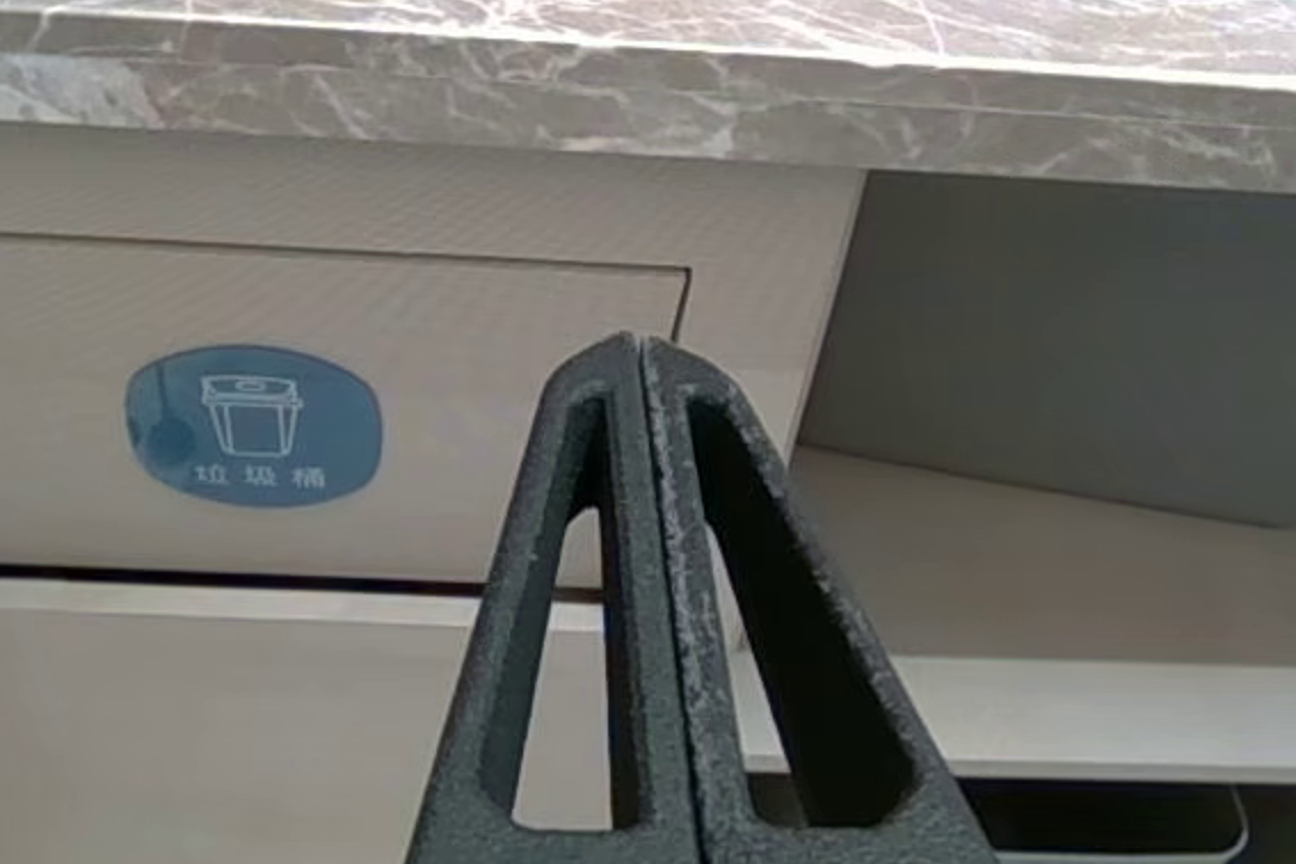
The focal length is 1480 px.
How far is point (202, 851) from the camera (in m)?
0.819
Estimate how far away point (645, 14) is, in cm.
43.6
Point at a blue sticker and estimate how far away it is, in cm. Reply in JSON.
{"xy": [250, 421], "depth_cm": 59.7}
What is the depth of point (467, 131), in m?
0.443
